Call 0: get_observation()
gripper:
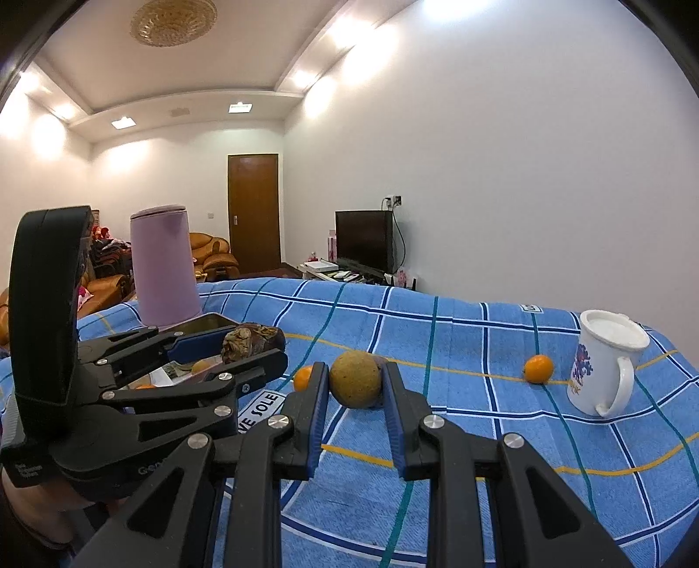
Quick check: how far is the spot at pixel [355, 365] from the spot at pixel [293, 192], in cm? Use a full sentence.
From the spot at pixel [355, 365] to the spot at pixel [293, 192] it is 401 cm.
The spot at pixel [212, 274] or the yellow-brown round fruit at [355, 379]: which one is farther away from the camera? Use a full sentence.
Of the two, the spot at pixel [212, 274] and the yellow-brown round fruit at [355, 379], the farther is the spot at pixel [212, 274].
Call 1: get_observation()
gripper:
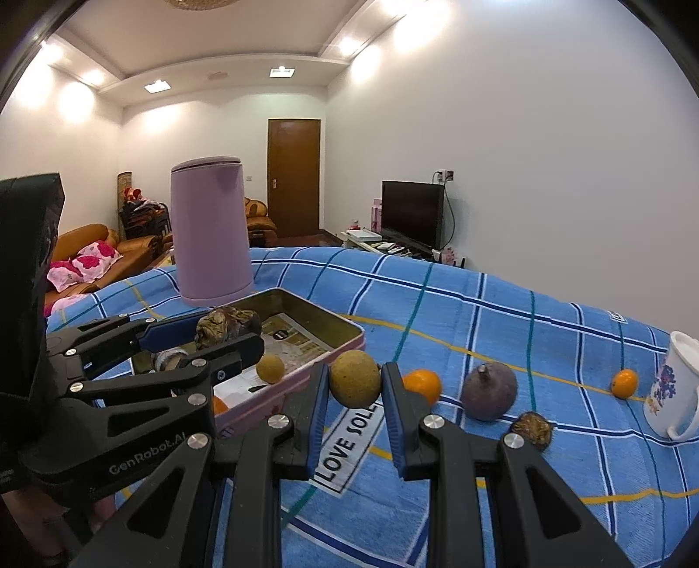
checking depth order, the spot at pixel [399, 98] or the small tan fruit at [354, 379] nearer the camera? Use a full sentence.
Of the spot at pixel [399, 98] and the small tan fruit at [354, 379], the lower depth value goes to the small tan fruit at [354, 379].
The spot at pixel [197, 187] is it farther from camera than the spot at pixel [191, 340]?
Yes.
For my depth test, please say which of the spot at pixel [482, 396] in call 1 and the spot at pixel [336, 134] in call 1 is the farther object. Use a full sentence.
Of the two, the spot at pixel [482, 396] in call 1 and the spot at pixel [336, 134] in call 1, the farther is the spot at pixel [336, 134] in call 1.
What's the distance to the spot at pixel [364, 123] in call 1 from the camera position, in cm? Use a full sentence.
The estimated depth of the spot at pixel [364, 123] in call 1 from the camera is 257 cm.
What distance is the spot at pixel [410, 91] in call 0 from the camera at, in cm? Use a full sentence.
Along the camera's viewing axis, the spot at pixel [410, 91] in call 0 is 144 cm out.
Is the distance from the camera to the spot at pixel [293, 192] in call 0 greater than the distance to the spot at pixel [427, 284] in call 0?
Yes.
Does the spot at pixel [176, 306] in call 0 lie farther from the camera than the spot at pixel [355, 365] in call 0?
Yes.
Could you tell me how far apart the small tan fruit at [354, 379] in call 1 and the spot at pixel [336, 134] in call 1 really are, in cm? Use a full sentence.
The vector from the small tan fruit at [354, 379] in call 1 to the spot at pixel [336, 134] in call 1 has a length of 412 cm.
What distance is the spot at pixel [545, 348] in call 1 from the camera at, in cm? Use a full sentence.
From where the picture was taken, the spot at pixel [545, 348] in call 1 is about 26 cm away.
